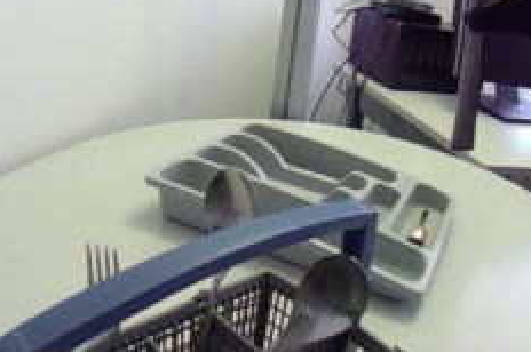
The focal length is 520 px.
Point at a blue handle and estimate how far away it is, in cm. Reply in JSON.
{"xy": [108, 302], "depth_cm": 18.6}
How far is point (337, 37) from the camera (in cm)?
157.0
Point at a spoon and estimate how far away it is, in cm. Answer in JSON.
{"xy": [333, 293], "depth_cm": 27.8}
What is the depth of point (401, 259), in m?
0.59
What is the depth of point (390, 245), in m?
0.60
